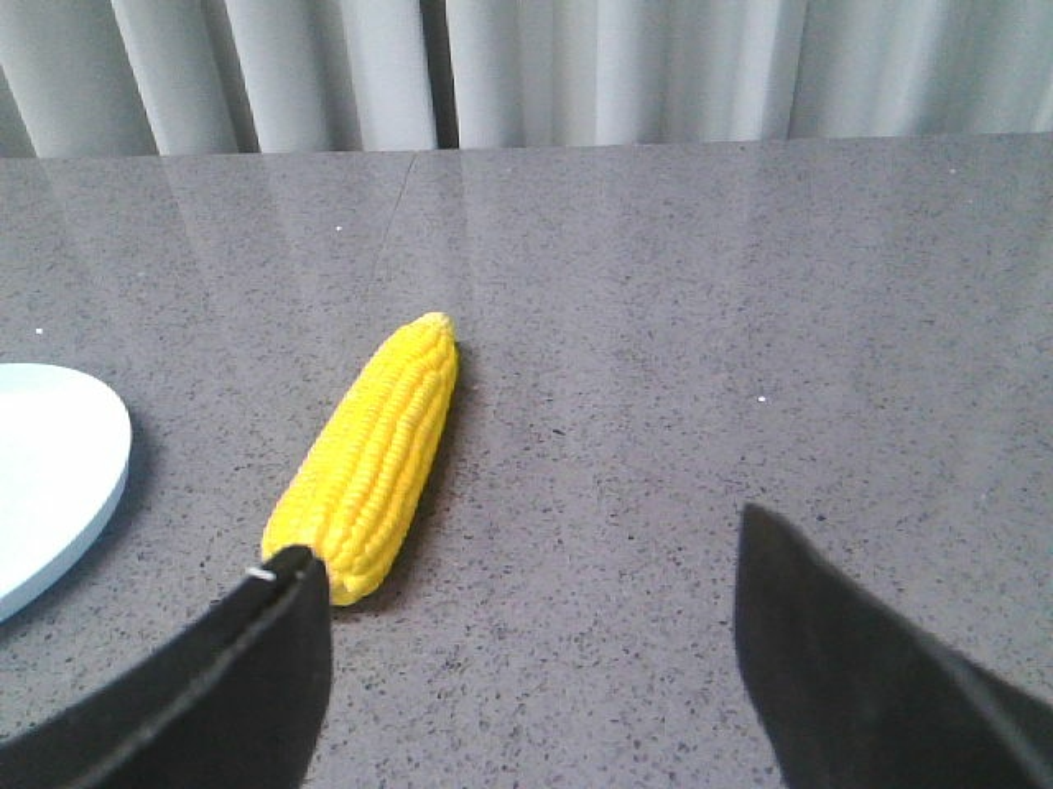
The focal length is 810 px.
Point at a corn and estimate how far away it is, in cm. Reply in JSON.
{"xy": [349, 502], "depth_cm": 30.7}
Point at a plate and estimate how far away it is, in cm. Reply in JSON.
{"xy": [63, 419], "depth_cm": 41.2}
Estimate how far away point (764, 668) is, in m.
0.107
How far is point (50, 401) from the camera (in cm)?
42.0
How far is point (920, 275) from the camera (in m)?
0.497
